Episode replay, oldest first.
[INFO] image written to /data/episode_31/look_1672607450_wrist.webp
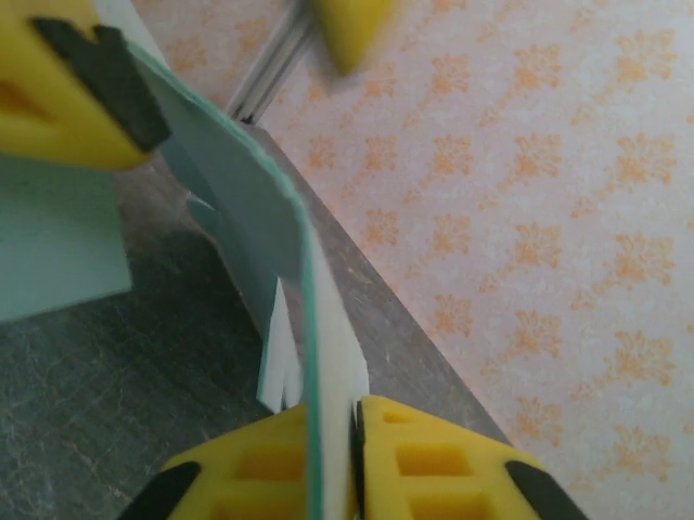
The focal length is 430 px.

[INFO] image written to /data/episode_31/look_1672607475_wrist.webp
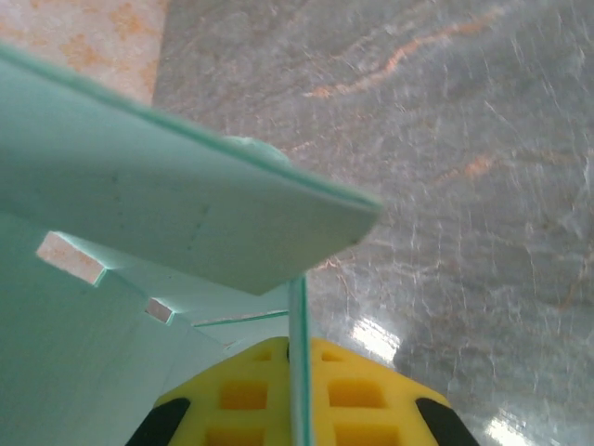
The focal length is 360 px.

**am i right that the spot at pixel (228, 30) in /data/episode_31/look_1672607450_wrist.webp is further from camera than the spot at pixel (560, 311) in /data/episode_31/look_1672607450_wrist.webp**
yep

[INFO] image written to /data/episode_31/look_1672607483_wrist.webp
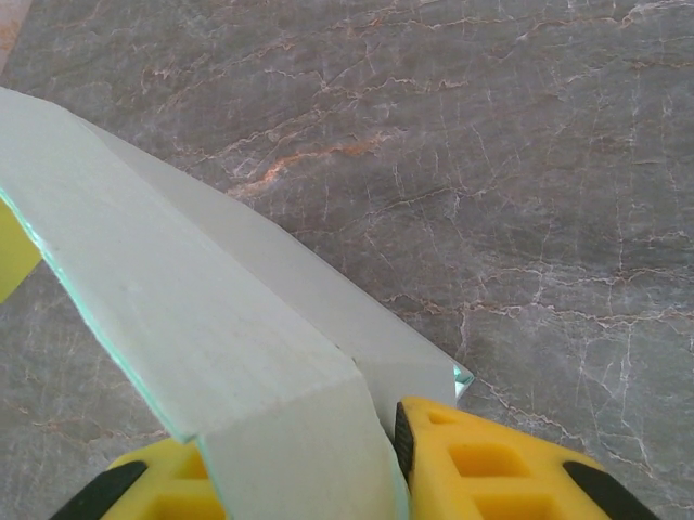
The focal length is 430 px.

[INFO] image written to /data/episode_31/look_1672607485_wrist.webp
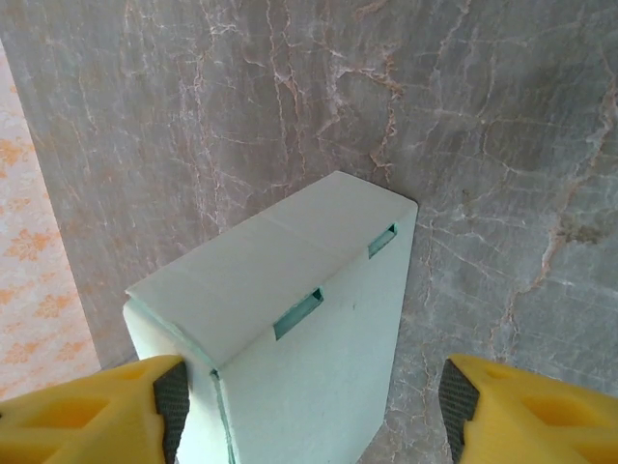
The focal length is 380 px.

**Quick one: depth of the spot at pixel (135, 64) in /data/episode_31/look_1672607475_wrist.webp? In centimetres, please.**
63.9 centimetres

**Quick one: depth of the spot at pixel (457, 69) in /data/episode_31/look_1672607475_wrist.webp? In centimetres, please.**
26.1 centimetres

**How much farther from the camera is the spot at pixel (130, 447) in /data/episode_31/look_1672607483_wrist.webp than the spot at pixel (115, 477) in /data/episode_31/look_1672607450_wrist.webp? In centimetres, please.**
8.8 centimetres

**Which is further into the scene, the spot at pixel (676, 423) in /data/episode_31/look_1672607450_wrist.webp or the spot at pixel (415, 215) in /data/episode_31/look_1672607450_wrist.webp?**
the spot at pixel (415, 215) in /data/episode_31/look_1672607450_wrist.webp

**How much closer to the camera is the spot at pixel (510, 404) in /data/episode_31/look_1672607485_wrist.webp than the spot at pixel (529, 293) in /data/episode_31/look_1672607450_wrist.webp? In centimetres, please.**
39.0 centimetres

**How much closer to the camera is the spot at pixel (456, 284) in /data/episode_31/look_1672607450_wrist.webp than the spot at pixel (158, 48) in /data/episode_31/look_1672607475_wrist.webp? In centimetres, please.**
10.1 centimetres

